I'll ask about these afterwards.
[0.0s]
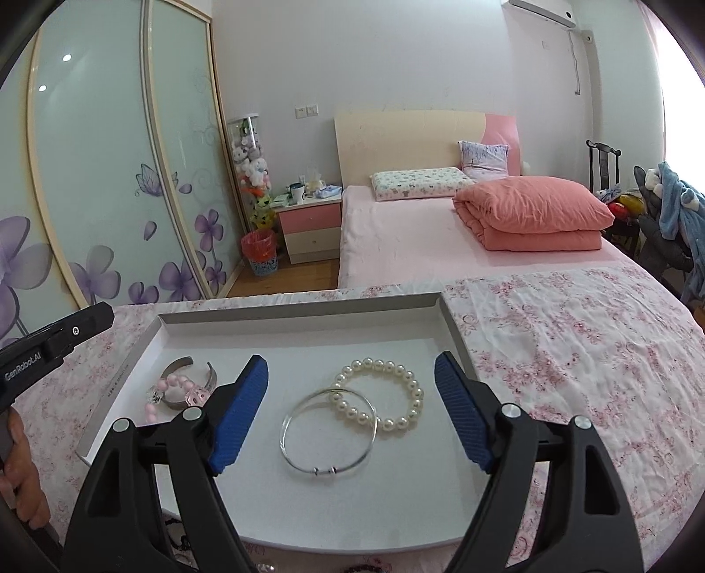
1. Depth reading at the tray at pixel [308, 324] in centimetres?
About 26 cm from the camera.
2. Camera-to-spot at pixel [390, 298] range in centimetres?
The spot at pixel [390, 298] sits about 25 cm away.
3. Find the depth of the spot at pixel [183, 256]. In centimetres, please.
136 cm from the camera.
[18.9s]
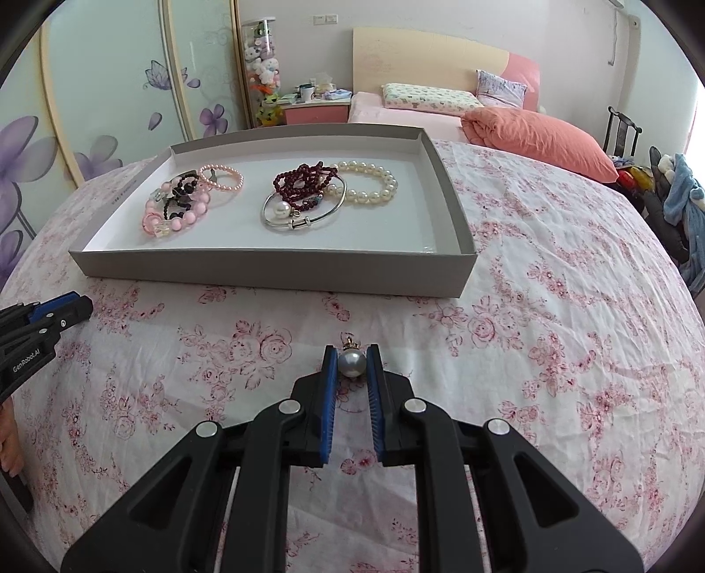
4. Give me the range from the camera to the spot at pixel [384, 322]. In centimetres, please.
I'd say 14 cm.
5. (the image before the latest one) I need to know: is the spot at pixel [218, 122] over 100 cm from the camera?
Yep.
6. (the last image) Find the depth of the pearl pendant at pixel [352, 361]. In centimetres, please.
The pearl pendant at pixel [352, 361] sits about 12 cm away.
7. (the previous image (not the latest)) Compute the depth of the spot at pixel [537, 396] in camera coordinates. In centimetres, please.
17 cm.
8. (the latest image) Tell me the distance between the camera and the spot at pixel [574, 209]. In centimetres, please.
About 23 cm from the camera.
